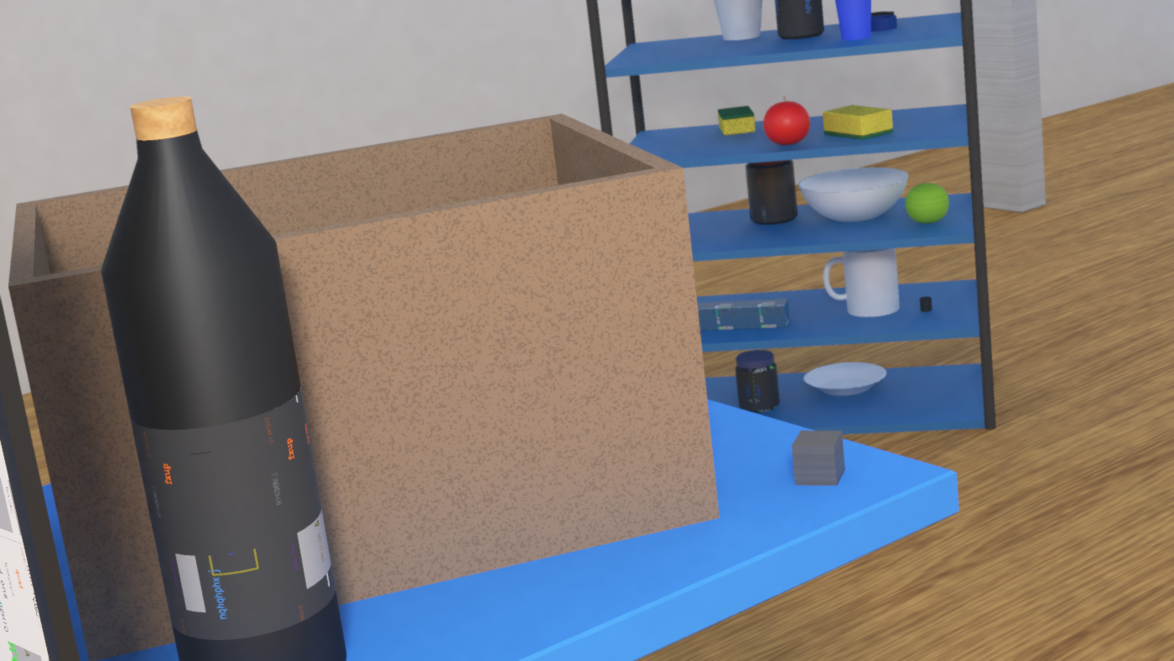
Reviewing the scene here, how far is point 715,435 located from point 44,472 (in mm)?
2304

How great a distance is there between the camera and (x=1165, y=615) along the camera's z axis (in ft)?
7.22

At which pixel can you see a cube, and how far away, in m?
[818, 458], 1.112 m

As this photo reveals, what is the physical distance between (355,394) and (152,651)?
18.5 cm

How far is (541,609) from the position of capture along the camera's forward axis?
990 mm

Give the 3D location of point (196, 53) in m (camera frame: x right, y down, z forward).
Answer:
(-0.852, -0.605, 3.853)

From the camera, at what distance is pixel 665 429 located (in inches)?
41.79

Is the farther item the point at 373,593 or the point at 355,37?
the point at 355,37

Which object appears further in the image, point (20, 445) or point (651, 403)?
point (651, 403)

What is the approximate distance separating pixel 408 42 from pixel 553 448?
3.20 meters

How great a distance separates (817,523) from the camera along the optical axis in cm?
106.1

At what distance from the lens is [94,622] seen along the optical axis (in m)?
0.99

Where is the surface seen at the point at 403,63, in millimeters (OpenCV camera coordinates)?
(-429, -626, 4135)

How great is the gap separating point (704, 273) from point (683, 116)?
690mm

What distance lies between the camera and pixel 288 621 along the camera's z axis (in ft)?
2.99

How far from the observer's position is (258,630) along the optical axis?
0.91 m

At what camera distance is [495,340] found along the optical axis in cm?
101.7

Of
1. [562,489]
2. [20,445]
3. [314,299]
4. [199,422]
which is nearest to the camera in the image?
[20,445]
